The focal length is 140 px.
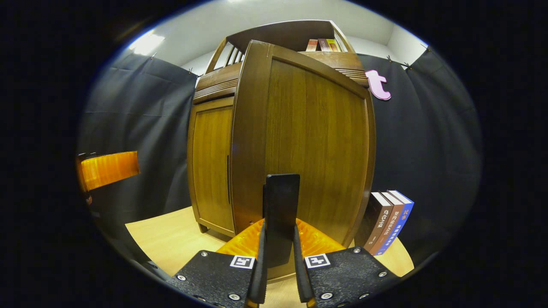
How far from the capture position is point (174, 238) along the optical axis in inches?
15.40

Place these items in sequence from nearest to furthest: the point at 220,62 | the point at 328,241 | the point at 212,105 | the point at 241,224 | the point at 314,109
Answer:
the point at 328,241
the point at 241,224
the point at 314,109
the point at 212,105
the point at 220,62

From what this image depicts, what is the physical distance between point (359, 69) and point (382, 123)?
0.576 m

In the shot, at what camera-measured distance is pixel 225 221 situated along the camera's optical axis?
0.411 m

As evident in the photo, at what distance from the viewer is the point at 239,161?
0.143m

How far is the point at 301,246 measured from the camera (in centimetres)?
8.7

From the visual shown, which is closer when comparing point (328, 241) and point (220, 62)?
point (328, 241)

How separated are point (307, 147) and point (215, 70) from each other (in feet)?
1.616

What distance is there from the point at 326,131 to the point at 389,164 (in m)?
0.737

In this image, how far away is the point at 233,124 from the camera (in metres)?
0.135

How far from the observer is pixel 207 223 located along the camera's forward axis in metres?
0.449

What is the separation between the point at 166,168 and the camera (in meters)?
0.906

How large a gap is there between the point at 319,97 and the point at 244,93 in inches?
4.78

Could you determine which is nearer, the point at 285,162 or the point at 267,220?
the point at 267,220

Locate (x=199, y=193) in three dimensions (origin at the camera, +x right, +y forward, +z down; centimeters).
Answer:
(-28.1, 43.8, 15.0)

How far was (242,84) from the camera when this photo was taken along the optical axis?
0.134m

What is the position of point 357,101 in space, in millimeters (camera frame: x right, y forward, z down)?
(178, 234, -136)

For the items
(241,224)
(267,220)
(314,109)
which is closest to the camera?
(267,220)

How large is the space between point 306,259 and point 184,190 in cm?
131.4

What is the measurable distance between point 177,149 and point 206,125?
2.890ft

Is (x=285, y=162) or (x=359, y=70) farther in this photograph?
(x=359, y=70)

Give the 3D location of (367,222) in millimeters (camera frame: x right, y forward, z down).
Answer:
(334, 363, 267)

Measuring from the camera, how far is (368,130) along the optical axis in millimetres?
246
